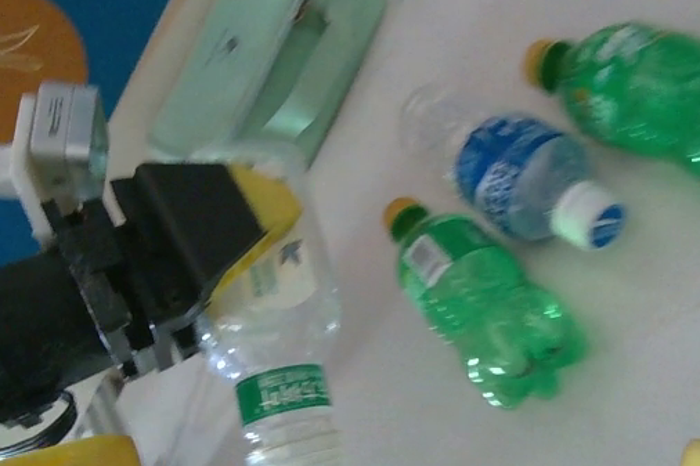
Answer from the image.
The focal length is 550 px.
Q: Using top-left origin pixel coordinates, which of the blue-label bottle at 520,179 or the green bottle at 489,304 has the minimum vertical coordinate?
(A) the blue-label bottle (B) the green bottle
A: A
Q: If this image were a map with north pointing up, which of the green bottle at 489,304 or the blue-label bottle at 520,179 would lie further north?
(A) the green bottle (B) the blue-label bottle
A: B
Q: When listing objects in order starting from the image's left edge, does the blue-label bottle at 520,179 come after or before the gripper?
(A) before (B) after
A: B
